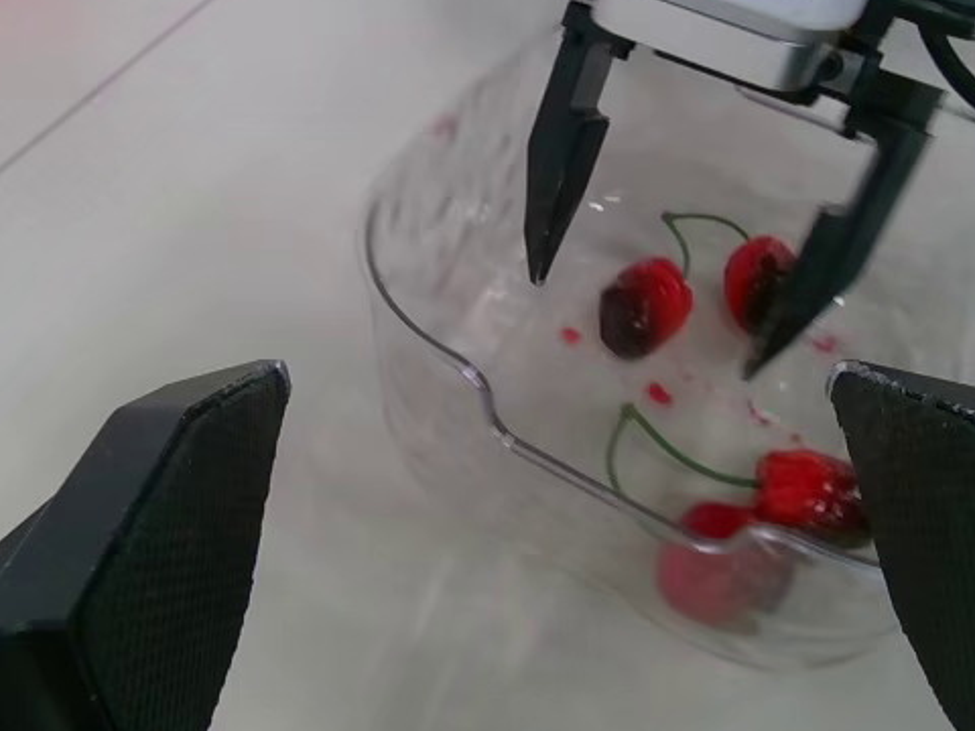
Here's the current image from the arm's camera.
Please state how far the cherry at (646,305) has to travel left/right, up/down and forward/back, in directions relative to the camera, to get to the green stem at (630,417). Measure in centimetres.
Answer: Left by 0.5 centimetres, down by 3.3 centimetres and back by 0.1 centimetres.
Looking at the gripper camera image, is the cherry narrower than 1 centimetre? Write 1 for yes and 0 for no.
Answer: 0
